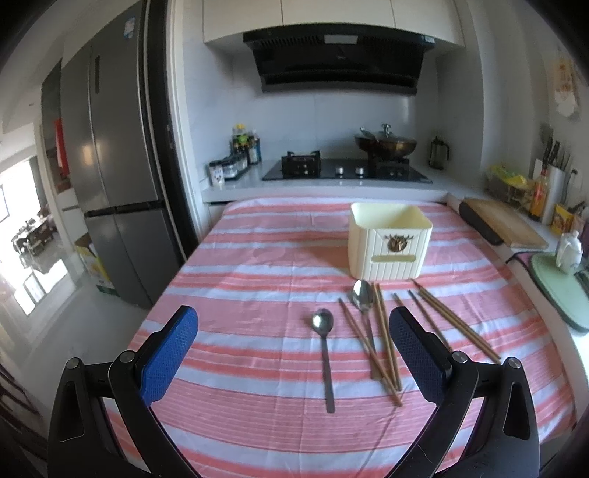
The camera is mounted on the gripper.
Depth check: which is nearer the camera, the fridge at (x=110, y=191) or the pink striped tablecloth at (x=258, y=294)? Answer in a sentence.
Between the fridge at (x=110, y=191) and the pink striped tablecloth at (x=258, y=294), the one closer to the camera is the pink striped tablecloth.
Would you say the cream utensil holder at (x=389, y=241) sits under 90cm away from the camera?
yep
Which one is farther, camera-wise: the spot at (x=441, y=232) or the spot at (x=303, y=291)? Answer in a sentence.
Between the spot at (x=441, y=232) and the spot at (x=303, y=291), the one lying at greater depth is the spot at (x=441, y=232).
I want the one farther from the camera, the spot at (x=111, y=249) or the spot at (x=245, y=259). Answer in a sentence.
Of the spot at (x=111, y=249) and the spot at (x=245, y=259), the one farther from the camera is the spot at (x=111, y=249).
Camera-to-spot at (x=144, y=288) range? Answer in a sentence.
The spot at (x=144, y=288) lies at roughly 120.7cm from the camera.
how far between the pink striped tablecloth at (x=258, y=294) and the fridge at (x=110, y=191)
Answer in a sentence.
The real-world distance between the pink striped tablecloth at (x=258, y=294) and the fridge at (x=110, y=191) is approximately 104.6cm.
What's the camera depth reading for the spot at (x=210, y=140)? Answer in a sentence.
The camera sees the spot at (x=210, y=140) at a depth of 92.5cm.
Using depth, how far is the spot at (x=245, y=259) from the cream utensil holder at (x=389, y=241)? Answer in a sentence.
A straight line from the spot at (x=245, y=259) to the cream utensil holder at (x=389, y=241) would be 33.1cm long.
